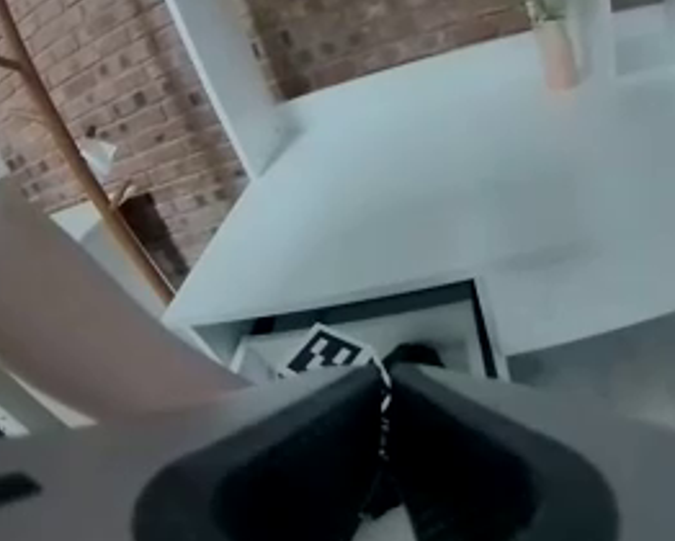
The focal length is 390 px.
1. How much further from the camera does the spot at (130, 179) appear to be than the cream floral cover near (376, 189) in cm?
Cream floral cover not found
2. What's the depth of the flower vase in this frame in cm?
49.6 centimeters
3. depth from camera for the spot at (220, 189)
Report lengths in cm.
116.9 centimeters
